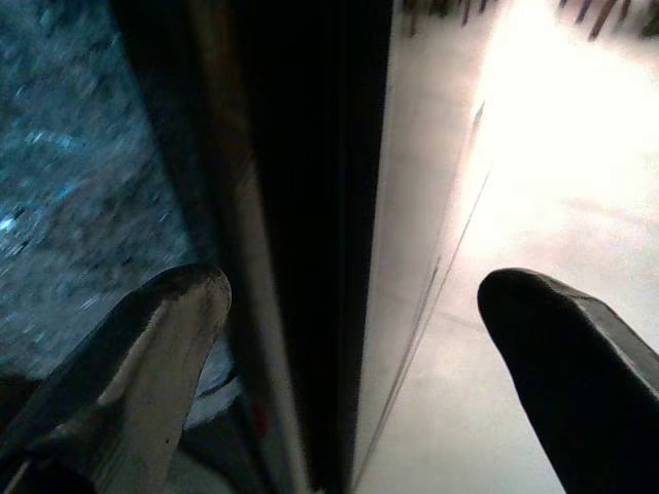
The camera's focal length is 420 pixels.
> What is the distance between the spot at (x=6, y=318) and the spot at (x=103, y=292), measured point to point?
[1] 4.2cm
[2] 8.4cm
1
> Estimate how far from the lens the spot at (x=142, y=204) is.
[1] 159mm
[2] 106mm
1
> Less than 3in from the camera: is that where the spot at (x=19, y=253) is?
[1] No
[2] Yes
1
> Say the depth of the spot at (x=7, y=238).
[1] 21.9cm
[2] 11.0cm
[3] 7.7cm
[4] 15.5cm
4
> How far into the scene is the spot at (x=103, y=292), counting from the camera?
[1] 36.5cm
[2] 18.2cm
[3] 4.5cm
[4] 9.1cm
2
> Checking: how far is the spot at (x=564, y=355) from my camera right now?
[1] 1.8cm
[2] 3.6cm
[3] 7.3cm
3
